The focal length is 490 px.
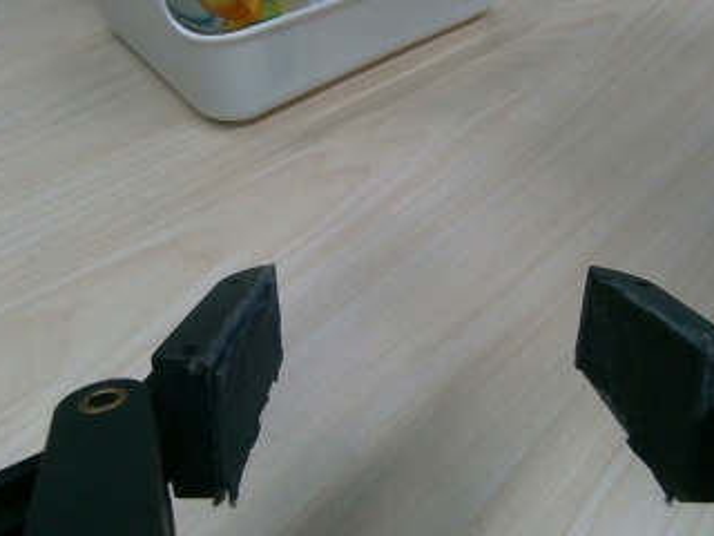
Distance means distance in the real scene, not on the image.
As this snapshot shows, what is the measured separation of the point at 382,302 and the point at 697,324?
4.90 inches

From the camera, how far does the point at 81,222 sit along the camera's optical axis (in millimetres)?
206

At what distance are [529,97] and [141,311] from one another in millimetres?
225

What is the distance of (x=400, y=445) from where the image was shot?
0.520 ft

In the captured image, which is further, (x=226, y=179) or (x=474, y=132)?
(x=474, y=132)

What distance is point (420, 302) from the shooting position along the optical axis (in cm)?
18.9

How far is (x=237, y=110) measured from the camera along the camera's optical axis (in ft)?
0.750

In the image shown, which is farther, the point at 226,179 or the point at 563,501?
the point at 226,179

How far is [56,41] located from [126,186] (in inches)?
4.86

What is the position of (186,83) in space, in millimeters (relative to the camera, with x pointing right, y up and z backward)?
(-79, 85, -229)

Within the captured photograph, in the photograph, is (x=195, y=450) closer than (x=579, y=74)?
Yes

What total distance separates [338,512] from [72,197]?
168 millimetres

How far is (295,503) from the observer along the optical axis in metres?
0.148

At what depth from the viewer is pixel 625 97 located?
0.269m

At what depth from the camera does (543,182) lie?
0.228 metres

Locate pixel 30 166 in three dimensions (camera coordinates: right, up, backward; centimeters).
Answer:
(-14.4, 4.5, -22.2)

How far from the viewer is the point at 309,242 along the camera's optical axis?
8.02 inches

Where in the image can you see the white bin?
(284, 54)
